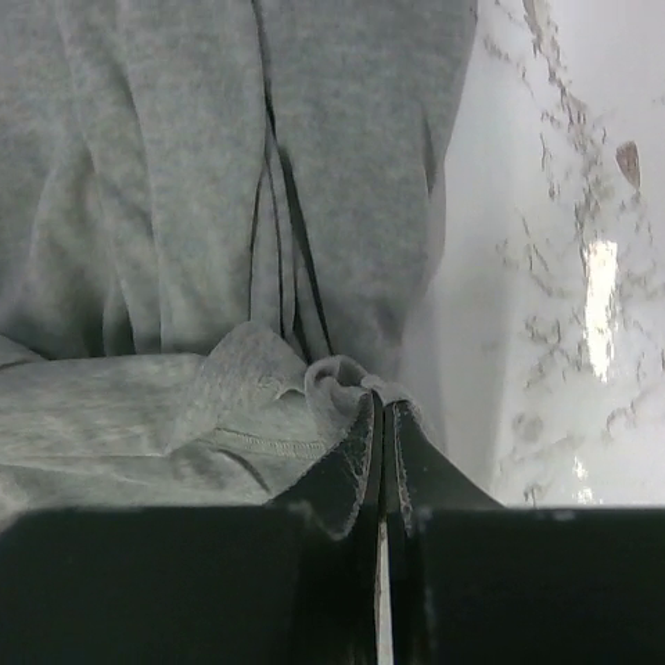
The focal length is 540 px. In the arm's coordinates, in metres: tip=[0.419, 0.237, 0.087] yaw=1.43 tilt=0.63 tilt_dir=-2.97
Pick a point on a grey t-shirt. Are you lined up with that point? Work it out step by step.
Grey t-shirt: at (193, 180)
Going straight down, the gripper lands at: (426, 337)
Gap right in the picture ≈ -0.082 m
Gap up in the picture ≈ 0.061 m
Picture right, in the arm's axes = (cos(yaw), sin(yaw)) = (cos(1.43), sin(1.43)) = (0.140, 0.990)
Picture up, in the arm's axes = (-sin(yaw), cos(yaw)) = (-0.990, 0.140)
Move = gap right × picture right + gap up × picture up = -0.082 × (0.140, 0.990) + 0.061 × (-0.990, 0.140) = (-0.072, -0.073) m
Target = tip + move = (0.419, 0.237) + (-0.072, -0.073) = (0.347, 0.164) m
Length of the move = √((-0.072)² + (-0.073)²) = 0.103 m
Lined up (within 0.02 m)? 0.103 ≥ 0.02, so no
